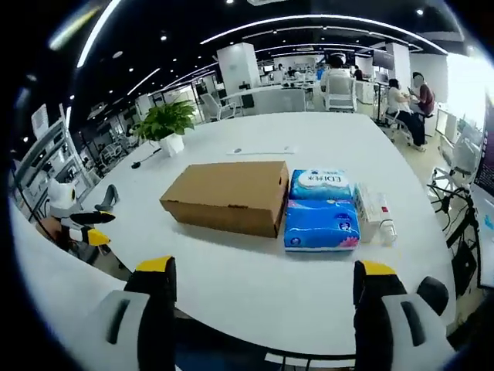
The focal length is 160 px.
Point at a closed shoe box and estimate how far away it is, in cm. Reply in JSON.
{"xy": [225, 195], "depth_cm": 32.8}
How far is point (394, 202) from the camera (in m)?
0.317
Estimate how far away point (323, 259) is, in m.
0.270
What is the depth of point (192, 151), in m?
0.856
